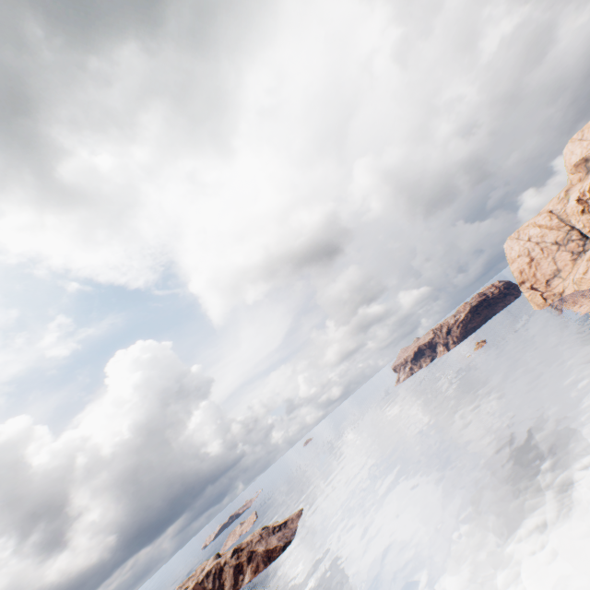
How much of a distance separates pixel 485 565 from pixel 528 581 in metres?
6.45

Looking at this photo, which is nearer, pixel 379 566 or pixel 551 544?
pixel 551 544

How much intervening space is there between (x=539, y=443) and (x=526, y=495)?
1123 cm

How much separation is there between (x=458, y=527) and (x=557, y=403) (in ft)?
97.5

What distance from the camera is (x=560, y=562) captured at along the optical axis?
31062 mm

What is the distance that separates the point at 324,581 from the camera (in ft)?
203

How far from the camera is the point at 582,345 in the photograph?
66375 mm

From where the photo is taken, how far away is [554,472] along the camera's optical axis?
4169 centimetres

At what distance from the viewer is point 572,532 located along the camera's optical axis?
32.8 metres

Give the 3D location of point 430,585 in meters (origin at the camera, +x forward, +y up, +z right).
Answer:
(40.69, -40.12, 18.75)

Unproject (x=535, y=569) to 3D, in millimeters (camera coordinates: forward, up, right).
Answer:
(32375, -30099, 26355)

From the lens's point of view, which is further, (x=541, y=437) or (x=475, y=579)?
(x=541, y=437)

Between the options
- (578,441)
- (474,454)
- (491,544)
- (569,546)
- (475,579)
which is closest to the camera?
(569,546)

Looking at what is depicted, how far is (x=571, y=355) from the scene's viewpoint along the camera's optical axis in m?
66.3

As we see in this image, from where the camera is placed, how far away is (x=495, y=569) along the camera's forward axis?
3578cm

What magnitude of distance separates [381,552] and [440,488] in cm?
1665

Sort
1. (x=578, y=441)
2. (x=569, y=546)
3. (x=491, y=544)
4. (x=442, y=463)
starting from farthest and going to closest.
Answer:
(x=442, y=463), (x=578, y=441), (x=491, y=544), (x=569, y=546)

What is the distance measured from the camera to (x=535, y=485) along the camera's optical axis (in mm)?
42281

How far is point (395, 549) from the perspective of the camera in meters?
53.3

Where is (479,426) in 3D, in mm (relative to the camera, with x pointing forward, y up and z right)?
(69438, -30921, 43507)

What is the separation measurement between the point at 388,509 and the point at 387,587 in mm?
22406

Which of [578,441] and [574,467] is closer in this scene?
[574,467]

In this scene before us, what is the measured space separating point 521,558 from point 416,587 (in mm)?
16367
